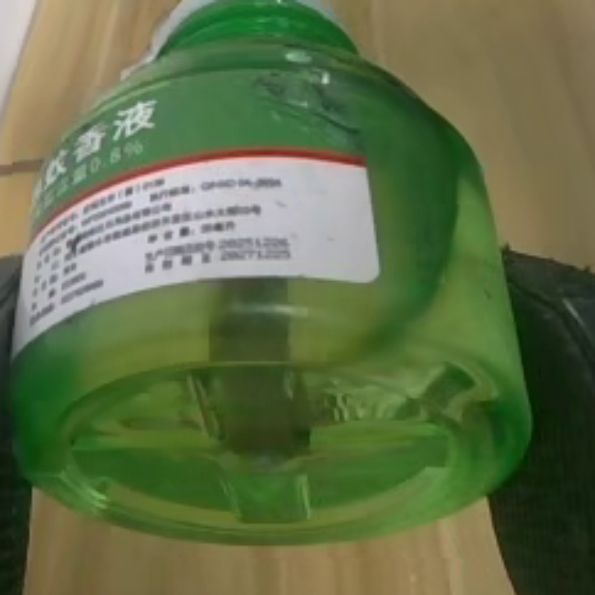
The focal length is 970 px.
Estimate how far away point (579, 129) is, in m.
0.358
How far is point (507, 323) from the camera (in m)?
0.075
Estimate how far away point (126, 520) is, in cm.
8.9
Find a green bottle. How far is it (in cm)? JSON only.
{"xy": [264, 352], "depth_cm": 6.7}
